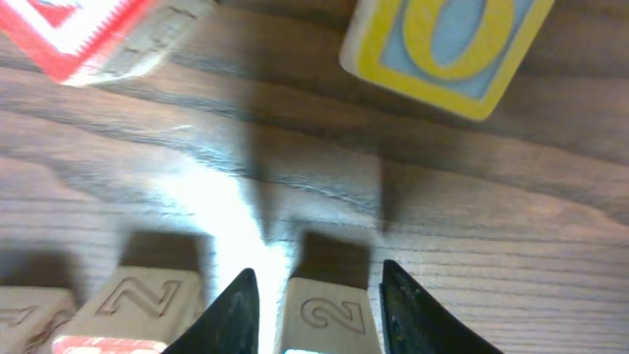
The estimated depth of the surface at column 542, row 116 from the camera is 9.3 cm.
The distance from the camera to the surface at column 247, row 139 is 9.5 cm.
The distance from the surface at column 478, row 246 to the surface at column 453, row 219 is 1.5 cm.
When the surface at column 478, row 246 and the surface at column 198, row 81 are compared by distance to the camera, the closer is the surface at column 198, row 81.
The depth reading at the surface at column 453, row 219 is 10.6 cm.
